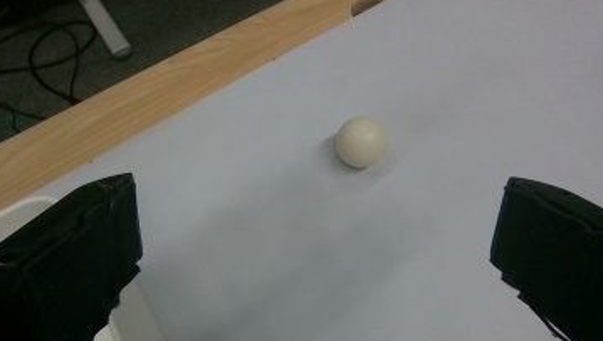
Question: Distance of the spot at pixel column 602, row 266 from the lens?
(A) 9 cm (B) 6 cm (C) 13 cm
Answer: B

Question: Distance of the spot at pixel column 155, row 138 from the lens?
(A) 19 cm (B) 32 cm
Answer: B

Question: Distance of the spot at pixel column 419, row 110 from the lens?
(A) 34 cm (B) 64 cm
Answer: A

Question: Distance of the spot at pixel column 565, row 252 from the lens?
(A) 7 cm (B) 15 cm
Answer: A

